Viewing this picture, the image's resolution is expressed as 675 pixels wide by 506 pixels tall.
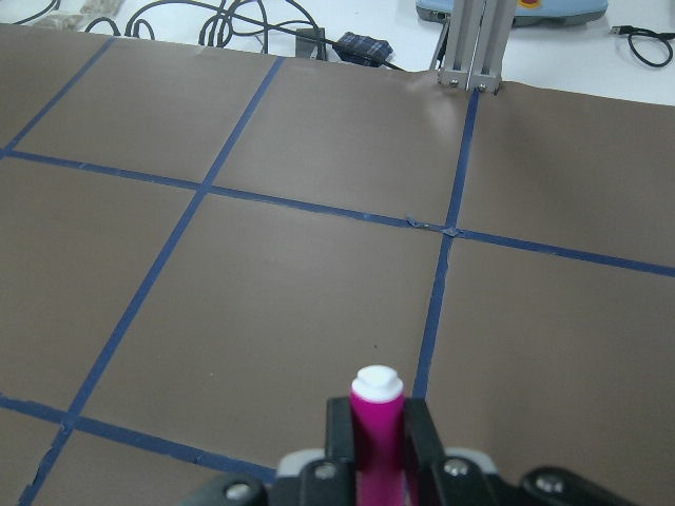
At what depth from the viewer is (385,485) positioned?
10.7cm

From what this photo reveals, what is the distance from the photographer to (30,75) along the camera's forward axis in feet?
2.051

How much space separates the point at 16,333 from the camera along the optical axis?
0.405 meters

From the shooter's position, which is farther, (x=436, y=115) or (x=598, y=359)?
(x=436, y=115)

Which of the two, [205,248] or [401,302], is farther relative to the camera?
[205,248]

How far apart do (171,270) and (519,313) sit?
0.301 metres

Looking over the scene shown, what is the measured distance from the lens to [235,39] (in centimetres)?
75.7

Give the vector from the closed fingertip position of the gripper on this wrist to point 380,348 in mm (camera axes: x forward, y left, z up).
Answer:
(227, -20, -18)

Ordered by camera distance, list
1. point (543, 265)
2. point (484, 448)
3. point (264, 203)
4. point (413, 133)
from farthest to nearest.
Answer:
point (413, 133), point (264, 203), point (543, 265), point (484, 448)

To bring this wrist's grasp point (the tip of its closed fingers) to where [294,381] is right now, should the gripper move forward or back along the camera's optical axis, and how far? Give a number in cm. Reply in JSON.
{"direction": "forward", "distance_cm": 21.3}

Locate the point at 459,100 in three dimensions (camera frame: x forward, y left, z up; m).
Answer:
(0.566, -0.138, 0.176)

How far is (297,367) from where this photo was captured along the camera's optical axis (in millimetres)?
380

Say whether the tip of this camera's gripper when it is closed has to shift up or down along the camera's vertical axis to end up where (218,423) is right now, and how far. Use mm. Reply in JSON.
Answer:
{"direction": "down", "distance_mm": 66}

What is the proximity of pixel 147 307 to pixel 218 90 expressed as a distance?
11.88 inches

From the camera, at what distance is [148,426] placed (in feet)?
1.170

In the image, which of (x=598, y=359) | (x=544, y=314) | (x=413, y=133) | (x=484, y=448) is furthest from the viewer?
(x=413, y=133)

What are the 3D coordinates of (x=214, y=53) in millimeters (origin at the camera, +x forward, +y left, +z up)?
(640, 163, 261)

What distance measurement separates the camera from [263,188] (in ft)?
1.622

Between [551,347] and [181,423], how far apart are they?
0.938ft

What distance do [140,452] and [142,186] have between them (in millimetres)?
268

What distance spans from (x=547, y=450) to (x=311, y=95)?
0.441m

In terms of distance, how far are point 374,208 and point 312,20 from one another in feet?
1.455

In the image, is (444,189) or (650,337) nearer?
(650,337)

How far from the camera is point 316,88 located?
58.9 centimetres

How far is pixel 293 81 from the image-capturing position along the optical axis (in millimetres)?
597

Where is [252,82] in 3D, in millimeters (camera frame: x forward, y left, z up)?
(600, 107, 209)

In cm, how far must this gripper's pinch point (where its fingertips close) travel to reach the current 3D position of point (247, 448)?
21.6
